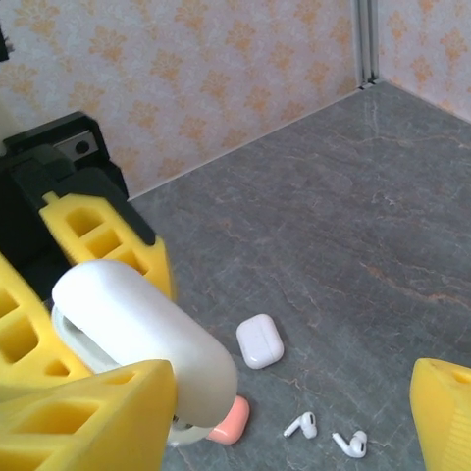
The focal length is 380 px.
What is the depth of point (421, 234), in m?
0.50
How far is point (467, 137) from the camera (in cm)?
61.3
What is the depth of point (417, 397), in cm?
9.0
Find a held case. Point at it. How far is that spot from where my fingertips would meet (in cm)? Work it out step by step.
Where the fingertips would meet: at (293, 376), depth ≈ 9.3 cm
Held case: at (141, 339), depth ≈ 10.0 cm
Forward = object depth − fingertip depth = 10.0 − 9.3 = 0.7 cm
Right of the fingertips ≈ -3.9 cm
Down from the fingertips ≈ -0.7 cm
Straight-line distance = √(forward² + right² + down²) = √(0.7² + (-3.9)² + (-0.7)²) = 4.0 cm
